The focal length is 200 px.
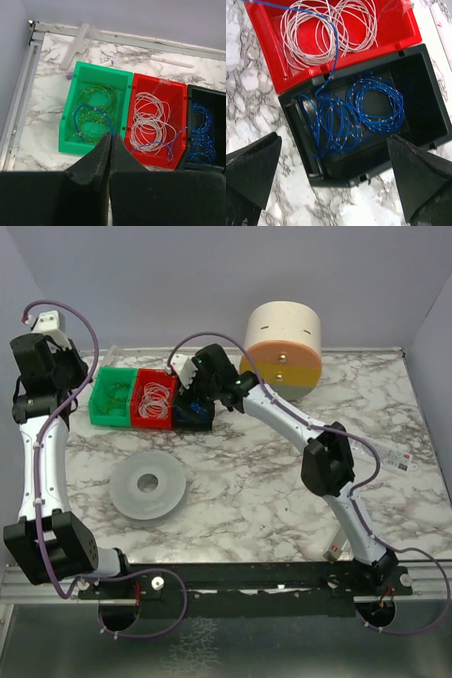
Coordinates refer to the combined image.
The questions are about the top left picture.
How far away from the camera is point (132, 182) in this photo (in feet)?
0.11

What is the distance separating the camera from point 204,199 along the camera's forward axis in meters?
0.03

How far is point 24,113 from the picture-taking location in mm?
451

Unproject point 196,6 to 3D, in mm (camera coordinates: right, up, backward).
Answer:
(193, 246, -450)

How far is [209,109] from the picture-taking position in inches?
19.56

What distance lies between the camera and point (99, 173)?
0.08m

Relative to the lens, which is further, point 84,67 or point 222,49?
point 222,49

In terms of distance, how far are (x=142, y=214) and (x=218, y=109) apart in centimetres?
52.0

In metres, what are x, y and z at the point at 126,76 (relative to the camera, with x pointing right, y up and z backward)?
(0.028, 0.076, -0.419)

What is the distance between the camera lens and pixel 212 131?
48.2 cm

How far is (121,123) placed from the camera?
381mm

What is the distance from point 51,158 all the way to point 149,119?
23.0 cm

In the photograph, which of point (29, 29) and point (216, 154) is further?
point (29, 29)

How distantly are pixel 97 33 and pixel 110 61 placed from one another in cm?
9.9

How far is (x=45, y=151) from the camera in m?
0.42

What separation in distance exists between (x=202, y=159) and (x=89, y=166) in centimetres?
43.6

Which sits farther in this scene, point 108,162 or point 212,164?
point 212,164

